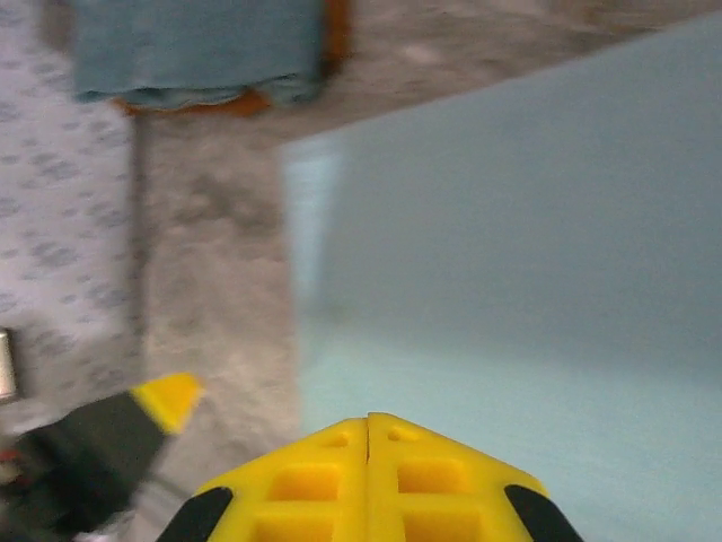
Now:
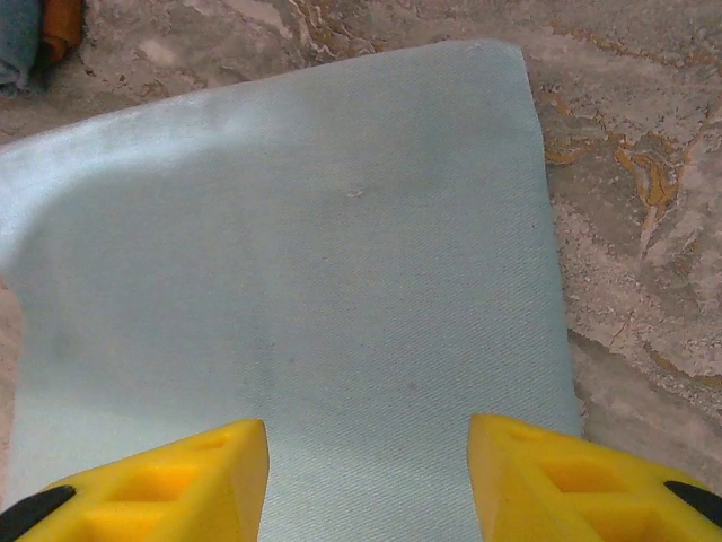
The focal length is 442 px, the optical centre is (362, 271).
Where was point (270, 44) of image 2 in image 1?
[531, 32]
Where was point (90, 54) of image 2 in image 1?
[355, 65]
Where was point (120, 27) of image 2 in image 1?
[382, 39]
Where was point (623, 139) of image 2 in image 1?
out of view
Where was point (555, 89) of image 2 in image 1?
out of view
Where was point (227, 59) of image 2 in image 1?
[487, 50]
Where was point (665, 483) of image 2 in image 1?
on the gripper
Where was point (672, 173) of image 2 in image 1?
out of view
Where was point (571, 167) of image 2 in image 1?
out of view
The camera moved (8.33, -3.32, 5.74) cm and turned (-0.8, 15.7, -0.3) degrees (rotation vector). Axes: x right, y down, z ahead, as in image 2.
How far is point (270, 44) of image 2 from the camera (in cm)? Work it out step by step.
Same point in image 1: (531, 32)
Lens distortion: small
Without the rotation = (531, 32) rotated by (0.8, -15.7, 0.3) degrees = (404, 40)
Parallax in x = 404 - 270 = 134 px
Pixels from centre = 404 - 362 = 42 px
Depth = (focal length * move right - pixels from centre * move ahead) / parallax = (442 * 8.33 - 42 * 5.74) / 134 = (3681.86 - 241.08) / 134 = 3440.78 / 134 = 25.7 cm
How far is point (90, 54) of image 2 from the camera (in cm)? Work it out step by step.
Same point in image 1: (355, 65)
Lens distortion: small
Without the rotation = (355, 65) rotated by (0.8, -15.7, 0.3) degrees = (231, 48)
Parallax in x = 231 - 90 = 141 px
Pixels from centre = 231 - 362 = -131 px
Depth = (focal length * move right - pixels from centre * move ahead) / parallax = (442 * 8.33 - (-131) * 5.74) / 141 = (3681.86 - (-751.94)) / 141 = 4433.8 / 141 = 31.4 cm
